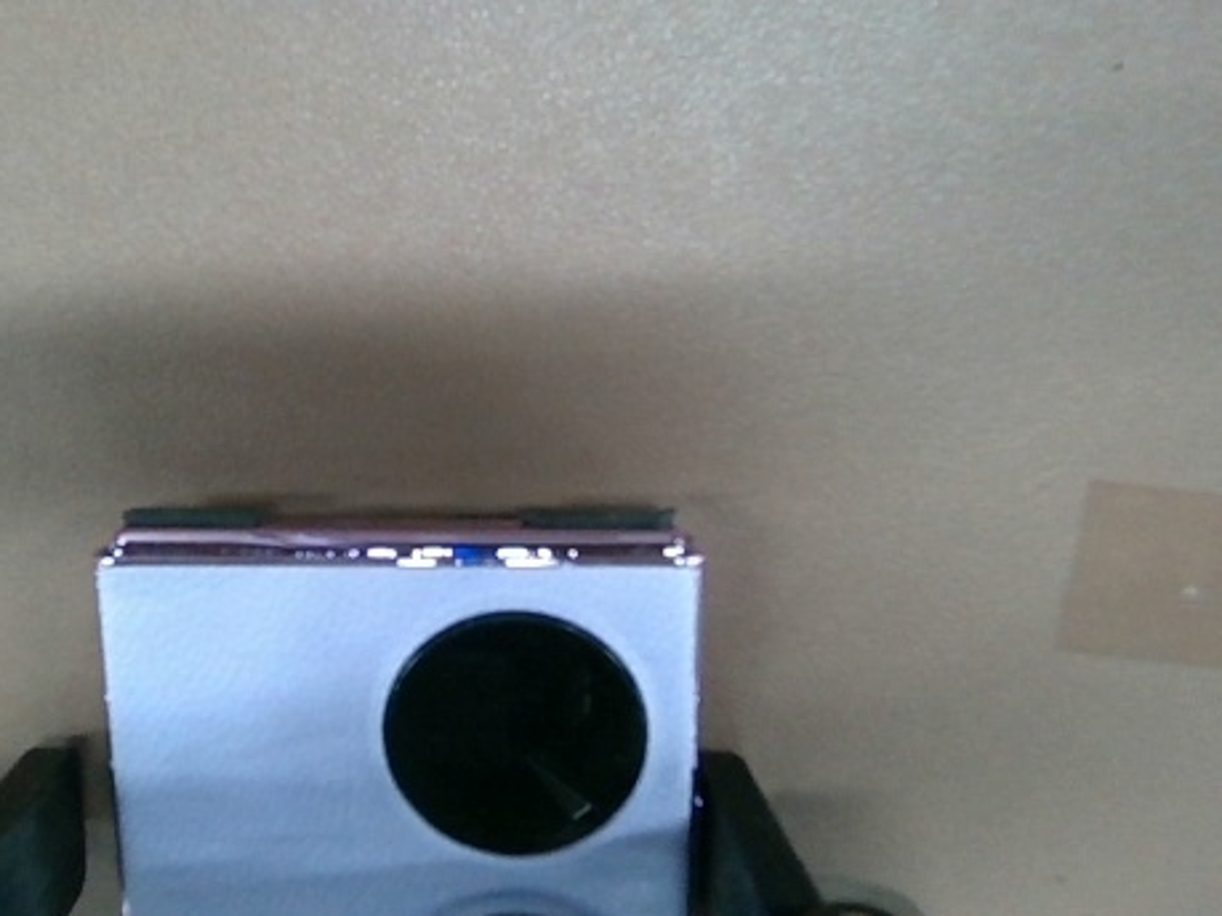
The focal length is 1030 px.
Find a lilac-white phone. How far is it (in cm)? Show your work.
Pixel: (406, 784)
Edges: (113, 772), (693, 772)
Size in pixels = 693 - 113 = 580 px
True size ~ 7.3 cm
Depth = focal length * true size / size in pixels = 1030 * 7.3 / 580 = 13.0 cm
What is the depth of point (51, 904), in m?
0.139
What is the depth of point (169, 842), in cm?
13.0
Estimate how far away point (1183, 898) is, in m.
0.144
